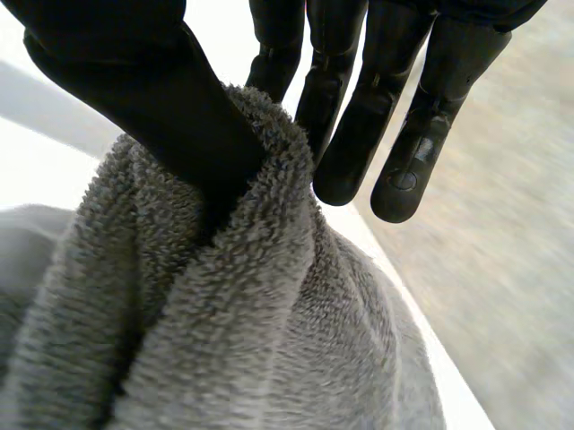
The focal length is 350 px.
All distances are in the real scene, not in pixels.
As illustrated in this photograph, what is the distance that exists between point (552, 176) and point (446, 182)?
0.163m

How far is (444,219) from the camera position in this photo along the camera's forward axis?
2.126 feet

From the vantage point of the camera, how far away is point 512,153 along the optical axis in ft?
1.983

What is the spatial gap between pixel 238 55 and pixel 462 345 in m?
0.625

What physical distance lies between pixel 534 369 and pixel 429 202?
31.1cm

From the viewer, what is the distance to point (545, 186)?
1.822 ft

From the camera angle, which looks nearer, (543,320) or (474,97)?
(543,320)

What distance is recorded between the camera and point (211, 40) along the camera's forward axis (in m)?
0.602

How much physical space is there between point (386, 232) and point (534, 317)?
0.285m

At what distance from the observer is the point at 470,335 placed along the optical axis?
0.562m

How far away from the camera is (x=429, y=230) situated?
0.661 metres

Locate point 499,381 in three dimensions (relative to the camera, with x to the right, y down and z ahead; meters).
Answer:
(0.319, 0.251, 0.518)

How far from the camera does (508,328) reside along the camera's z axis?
531mm

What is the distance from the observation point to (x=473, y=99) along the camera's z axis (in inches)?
26.90

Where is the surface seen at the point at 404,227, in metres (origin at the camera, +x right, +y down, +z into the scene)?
(0.239, 0.030, 0.697)

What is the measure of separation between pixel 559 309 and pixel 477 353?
131mm

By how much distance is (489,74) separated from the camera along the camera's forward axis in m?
0.677

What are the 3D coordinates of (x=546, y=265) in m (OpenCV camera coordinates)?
(0.393, 0.080, 0.523)

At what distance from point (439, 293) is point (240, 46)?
0.559 m
